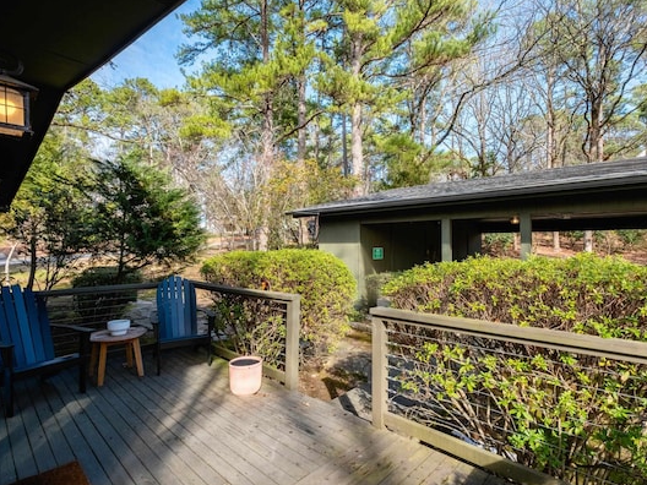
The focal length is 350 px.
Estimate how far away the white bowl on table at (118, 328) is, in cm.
346.9
